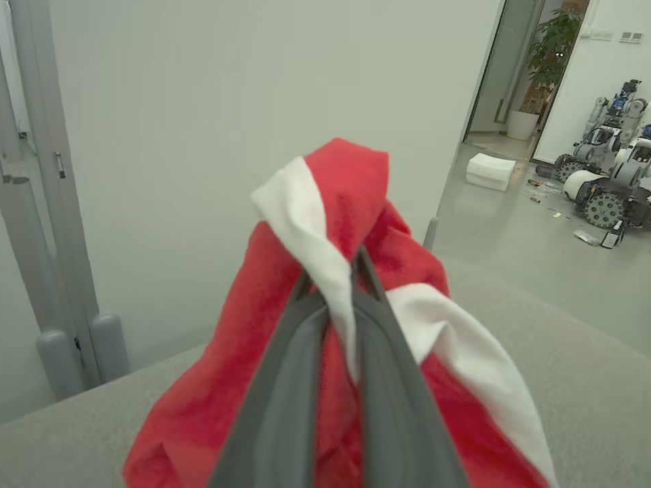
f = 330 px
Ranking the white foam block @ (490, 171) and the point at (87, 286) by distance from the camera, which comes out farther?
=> The white foam block @ (490, 171) sits farther back.
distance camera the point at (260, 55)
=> Looks like 0.49 m.
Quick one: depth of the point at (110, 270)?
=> The depth is 0.48 m.
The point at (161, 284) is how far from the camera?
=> Roughly 0.55 m.
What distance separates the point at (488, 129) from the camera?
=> It's roughly 4.33 m from the lens.
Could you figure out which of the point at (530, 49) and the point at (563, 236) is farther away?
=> Looks like the point at (530, 49).
